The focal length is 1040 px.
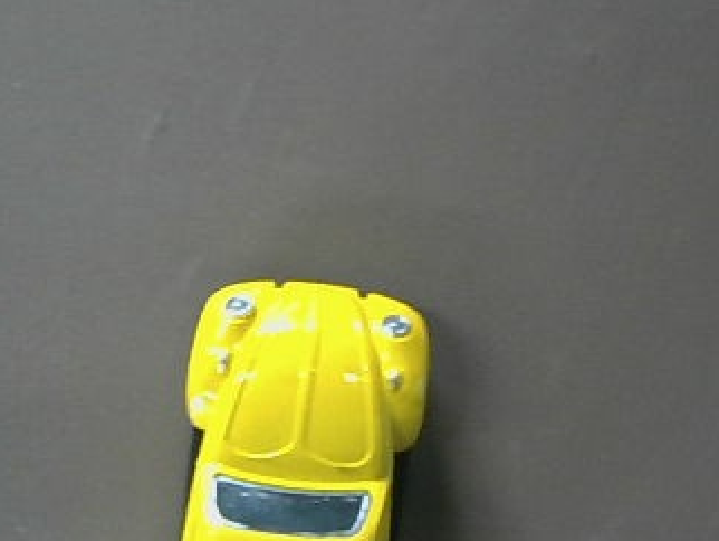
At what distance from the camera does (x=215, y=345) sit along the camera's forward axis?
0.672 ft

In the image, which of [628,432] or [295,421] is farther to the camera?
[628,432]

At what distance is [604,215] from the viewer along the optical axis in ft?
0.723

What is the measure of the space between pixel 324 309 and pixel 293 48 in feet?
0.180

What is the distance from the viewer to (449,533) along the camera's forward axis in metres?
0.232

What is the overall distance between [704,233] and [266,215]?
0.309 ft

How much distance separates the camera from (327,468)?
7.88 inches

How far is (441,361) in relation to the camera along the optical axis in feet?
0.740

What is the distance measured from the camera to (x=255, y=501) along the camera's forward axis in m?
0.197

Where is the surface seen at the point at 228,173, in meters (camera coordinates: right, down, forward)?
(-0.027, -0.020, 0.219)

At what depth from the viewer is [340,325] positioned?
8.05 inches

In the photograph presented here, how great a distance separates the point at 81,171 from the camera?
0.219m

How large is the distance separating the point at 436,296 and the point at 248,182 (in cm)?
4.7

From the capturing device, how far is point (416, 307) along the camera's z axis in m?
0.224

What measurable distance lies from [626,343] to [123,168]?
0.373 feet

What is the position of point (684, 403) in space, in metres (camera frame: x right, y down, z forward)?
(0.072, 0.029, 0.227)

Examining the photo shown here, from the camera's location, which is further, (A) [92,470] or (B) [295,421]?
(A) [92,470]

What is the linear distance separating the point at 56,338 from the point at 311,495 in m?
0.067

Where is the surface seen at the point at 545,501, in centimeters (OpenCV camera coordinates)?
(4.1, 5.1, 23.1)
